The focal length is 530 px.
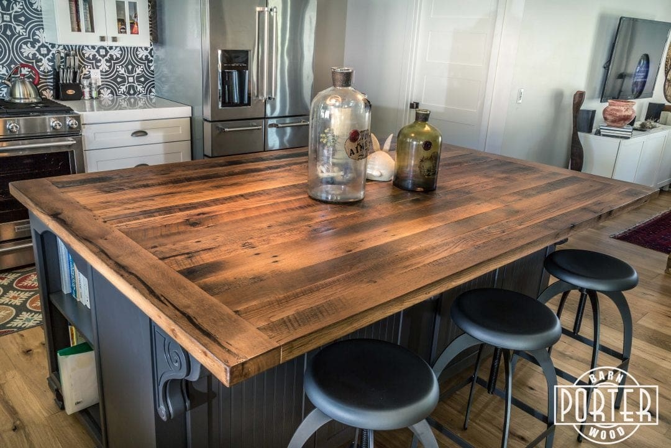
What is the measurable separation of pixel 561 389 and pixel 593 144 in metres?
3.55

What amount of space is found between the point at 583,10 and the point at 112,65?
4.05 metres

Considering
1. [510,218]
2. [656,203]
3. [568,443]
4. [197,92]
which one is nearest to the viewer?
[510,218]

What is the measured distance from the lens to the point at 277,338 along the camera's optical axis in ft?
3.13

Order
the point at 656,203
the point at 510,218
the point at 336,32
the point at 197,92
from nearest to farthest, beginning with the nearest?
the point at 510,218 → the point at 197,92 → the point at 336,32 → the point at 656,203

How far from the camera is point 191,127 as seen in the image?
3.96 meters

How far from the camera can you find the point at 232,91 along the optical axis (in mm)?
3844

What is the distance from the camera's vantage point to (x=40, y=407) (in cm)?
212

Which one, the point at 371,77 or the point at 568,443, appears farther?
the point at 371,77

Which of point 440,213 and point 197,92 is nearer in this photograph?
point 440,213

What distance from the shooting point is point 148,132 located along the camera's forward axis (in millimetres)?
3711

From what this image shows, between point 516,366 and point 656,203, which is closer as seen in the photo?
point 516,366

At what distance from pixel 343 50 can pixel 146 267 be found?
4154 millimetres

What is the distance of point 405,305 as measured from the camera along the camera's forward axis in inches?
46.2

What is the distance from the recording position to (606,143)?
202 inches

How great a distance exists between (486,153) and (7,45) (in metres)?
3.20

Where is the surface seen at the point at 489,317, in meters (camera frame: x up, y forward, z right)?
(-0.28, 1.62, 0.47)

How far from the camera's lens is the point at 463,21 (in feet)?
14.2

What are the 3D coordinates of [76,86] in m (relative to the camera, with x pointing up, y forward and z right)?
(0.99, 3.81, -1.86)

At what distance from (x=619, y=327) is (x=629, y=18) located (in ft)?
12.1

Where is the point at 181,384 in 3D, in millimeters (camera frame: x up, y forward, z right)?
(-391, 1298, -377)

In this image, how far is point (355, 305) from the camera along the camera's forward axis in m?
1.09

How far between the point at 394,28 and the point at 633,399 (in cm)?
354
